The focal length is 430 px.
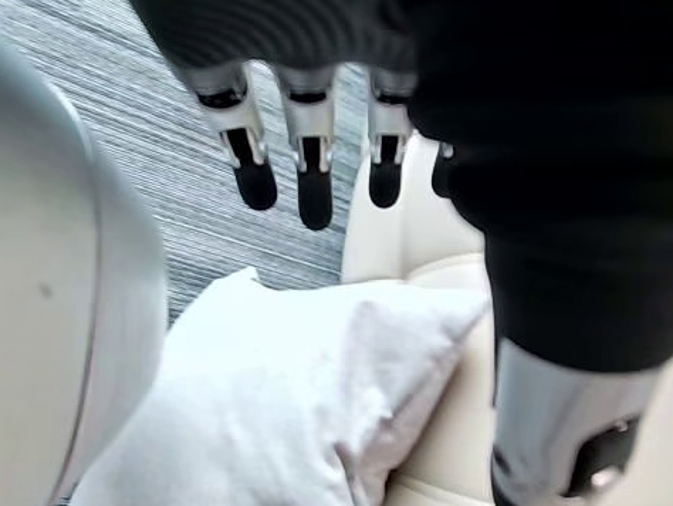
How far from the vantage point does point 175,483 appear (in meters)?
0.32

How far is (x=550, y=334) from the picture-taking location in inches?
2.67

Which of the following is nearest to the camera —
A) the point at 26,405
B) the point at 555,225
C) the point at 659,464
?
the point at 555,225

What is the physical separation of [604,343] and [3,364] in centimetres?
14.3

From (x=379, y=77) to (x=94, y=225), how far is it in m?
0.10

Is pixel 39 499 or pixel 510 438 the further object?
pixel 39 499

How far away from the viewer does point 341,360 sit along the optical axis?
308 millimetres

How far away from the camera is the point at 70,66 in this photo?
0.59 meters

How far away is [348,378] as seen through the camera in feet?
0.98

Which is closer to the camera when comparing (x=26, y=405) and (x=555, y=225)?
(x=555, y=225)

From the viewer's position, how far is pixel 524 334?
0.07 m

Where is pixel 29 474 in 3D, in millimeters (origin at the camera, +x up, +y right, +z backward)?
(-69, -95, -135)

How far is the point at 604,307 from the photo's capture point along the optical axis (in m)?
0.06

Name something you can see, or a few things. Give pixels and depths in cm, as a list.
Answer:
- white cushion (273, 437): 29.8 cm

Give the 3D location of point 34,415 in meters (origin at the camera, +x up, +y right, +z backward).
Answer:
(-0.049, -0.091, -0.132)

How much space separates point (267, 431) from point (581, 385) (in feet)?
0.89

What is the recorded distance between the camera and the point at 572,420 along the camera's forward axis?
0.231ft

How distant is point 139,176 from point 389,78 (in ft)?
1.81
